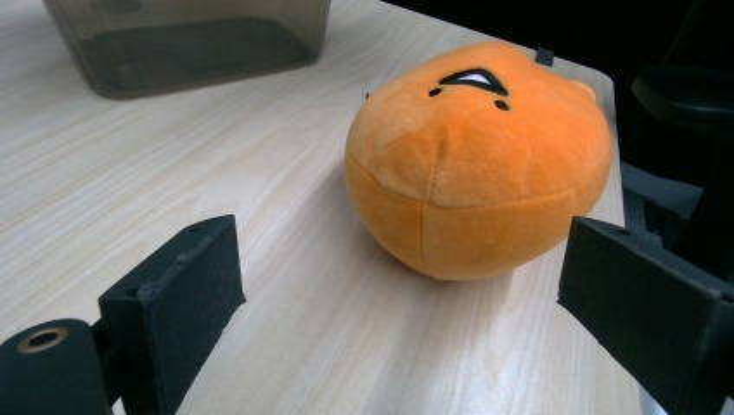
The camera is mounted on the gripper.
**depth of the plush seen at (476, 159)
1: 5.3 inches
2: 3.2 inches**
1

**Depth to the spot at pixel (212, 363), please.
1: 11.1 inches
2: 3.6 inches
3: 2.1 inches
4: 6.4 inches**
4

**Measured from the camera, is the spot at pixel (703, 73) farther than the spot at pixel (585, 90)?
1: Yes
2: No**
1

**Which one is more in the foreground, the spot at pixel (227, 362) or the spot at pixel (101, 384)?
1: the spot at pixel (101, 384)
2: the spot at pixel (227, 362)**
1

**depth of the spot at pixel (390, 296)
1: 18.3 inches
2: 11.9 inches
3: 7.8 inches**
3

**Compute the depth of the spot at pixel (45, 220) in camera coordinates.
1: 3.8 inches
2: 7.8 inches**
2

